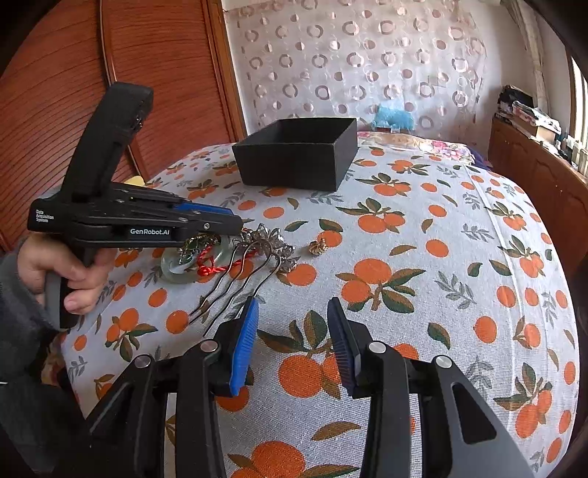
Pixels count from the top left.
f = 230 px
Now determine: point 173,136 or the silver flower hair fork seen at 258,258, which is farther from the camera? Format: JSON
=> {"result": "point 173,136"}
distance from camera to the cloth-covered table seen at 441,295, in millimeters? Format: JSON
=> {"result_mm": 131}
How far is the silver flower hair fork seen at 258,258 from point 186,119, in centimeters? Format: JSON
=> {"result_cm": 115.2}
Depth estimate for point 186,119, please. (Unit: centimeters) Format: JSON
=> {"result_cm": 95.2}
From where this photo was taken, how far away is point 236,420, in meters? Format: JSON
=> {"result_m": 0.096}
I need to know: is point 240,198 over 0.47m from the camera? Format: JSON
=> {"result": false}
